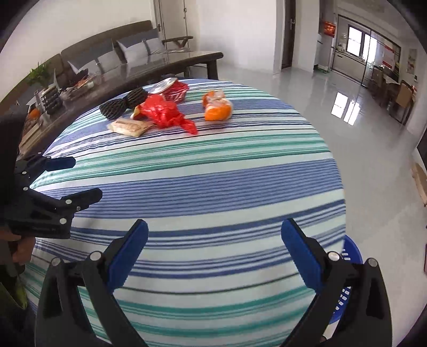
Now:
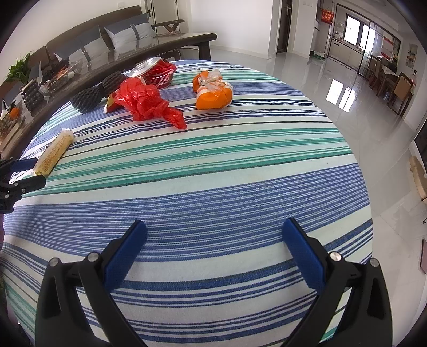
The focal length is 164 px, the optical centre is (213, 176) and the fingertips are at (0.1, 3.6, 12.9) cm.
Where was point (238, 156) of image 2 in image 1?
[235, 152]
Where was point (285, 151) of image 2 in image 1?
[271, 149]
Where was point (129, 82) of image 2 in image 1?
[153, 97]
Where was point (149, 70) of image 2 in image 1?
[167, 88]
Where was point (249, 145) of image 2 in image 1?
[243, 145]
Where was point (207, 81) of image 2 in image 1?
[213, 99]
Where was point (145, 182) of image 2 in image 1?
[167, 168]
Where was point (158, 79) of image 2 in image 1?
[174, 96]
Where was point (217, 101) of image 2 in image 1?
[220, 115]
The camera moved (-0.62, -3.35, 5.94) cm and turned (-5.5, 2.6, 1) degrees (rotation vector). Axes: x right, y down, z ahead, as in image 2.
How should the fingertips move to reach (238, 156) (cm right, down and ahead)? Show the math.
In image 1: (235, 152)
Lens distortion: small
Without the rotation = (235, 152) rotated by (5.5, -2.6, -1) degrees = (227, 135)
Shift in y = 135 − 156 = -21 px
Pixels from centre = 135 − 176 = -41 px
Depth = (focal length × move down − pixels from centre × move ahead) / shift = (164 × (-3.35) − (-41) × 5.94) / (-21) = (-549.4 − (-243.54)) / (-21) = -305.86 / (-21) = 14.6 cm
Right of the camera ≈ 2.3 cm
Down from the camera ≈ -1.9 cm
Offset = (right, down, depth) − fingertips = (2.3, -1.9, 14.6) − (0.1, 3.6, 12.9) = (2.2, -5.5, 1.7) cm
If I closed now, would that point be between the fingertips? no
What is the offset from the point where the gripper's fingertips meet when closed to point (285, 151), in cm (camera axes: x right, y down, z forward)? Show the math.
In image 1: (271, 149)
Lens distortion: too large to triangulate
Depth by eye ≈ 15.7 cm
Right of the camera ≈ 7.5 cm
Down from the camera ≈ -2.6 cm
Offset = (right, down, depth) − fingertips = (7.5, -2.6, 15.7) − (0.1, 3.6, 12.9) = (7.4, -6.2, 2.8) cm
If I closed now, would that point be between the fingertips? no
